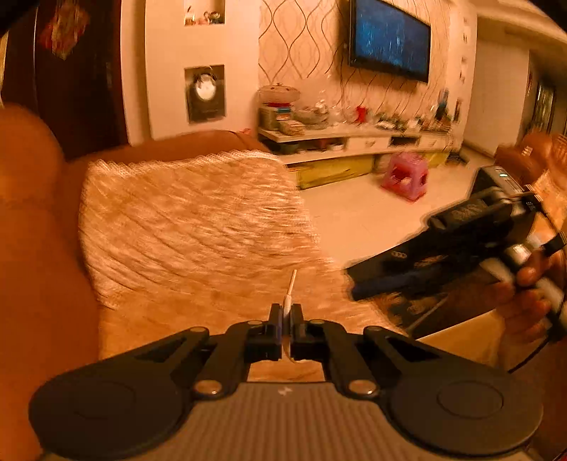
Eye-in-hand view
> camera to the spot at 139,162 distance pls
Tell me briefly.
Depth: 59.2 cm.
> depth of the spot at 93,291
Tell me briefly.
43.8 cm.
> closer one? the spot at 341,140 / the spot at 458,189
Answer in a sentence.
The spot at 341,140 sits closer.
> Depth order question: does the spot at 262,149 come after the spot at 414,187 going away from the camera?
No.
